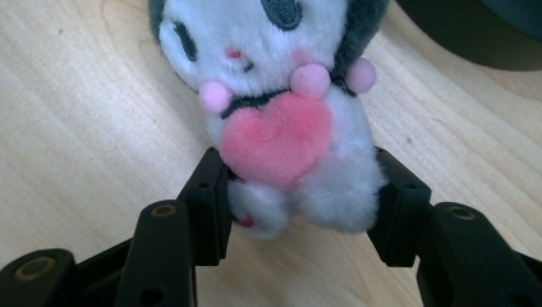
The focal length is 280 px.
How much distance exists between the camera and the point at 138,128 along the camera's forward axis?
4.54 inches

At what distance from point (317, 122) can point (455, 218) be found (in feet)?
0.13

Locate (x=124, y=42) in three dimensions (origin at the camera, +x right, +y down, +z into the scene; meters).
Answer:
(-0.059, -0.045, 0.112)

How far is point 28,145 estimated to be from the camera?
113 millimetres

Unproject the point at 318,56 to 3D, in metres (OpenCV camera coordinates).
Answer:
(0.011, -0.021, 0.061)

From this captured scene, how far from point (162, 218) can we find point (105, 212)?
0.07 meters

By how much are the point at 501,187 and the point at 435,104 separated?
52 mm

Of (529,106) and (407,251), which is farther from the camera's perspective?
(529,106)

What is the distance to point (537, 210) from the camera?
131 mm

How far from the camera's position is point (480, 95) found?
0.407ft

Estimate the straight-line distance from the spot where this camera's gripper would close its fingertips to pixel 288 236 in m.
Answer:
0.03

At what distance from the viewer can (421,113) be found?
12.3cm

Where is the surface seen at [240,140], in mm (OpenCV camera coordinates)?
(-8, -3, 71)

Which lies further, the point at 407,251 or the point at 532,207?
the point at 532,207

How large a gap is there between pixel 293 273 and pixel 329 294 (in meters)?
0.02

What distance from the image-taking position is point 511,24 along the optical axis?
0.09 metres

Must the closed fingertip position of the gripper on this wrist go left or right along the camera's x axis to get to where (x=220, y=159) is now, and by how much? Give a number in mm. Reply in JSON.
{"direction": "left", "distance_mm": 24}

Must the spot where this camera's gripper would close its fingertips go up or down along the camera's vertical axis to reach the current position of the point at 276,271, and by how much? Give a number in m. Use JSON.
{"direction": "down", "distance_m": 0.047}

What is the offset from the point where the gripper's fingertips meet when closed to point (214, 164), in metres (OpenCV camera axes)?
(-0.026, -0.003, -0.030)

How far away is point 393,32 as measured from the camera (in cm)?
11.9

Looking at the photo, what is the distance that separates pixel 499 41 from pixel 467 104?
0.099 ft

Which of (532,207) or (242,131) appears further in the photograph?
(532,207)

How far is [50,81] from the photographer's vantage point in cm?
11.1

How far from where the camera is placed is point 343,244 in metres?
0.13

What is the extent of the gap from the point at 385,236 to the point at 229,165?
4.7cm
